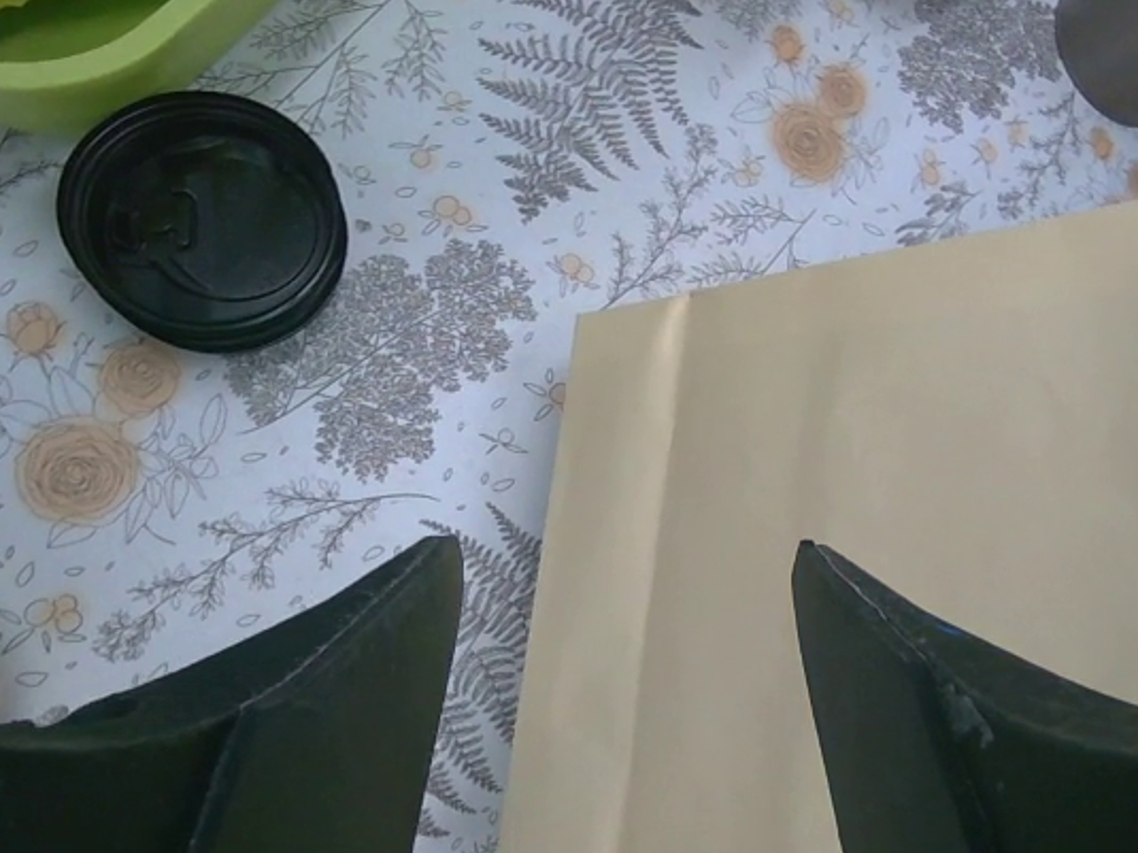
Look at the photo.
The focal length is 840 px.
Measure the width of the black lid at (198, 211) from the image.
a: 9.2 cm
b: 26.3 cm
c: 5.5 cm
d: 15.6 cm
a

Of the black lid at (198, 211) and the green plastic tray at (152, 56), which has the smaller depth?
a: the black lid
b: the green plastic tray
b

